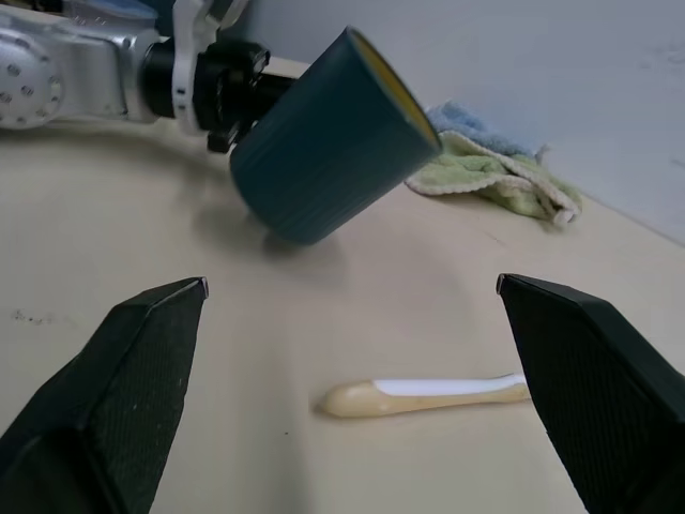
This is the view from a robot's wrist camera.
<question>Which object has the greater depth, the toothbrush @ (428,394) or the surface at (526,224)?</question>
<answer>surface at (526,224)</answer>
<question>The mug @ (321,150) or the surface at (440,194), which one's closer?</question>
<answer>mug @ (321,150)</answer>
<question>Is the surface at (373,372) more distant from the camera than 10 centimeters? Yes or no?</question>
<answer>yes</answer>
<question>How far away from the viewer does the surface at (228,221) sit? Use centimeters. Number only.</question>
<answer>27</answer>
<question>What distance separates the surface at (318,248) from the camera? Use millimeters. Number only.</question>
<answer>279</answer>
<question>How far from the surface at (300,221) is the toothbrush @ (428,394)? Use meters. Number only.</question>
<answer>0.11</answer>
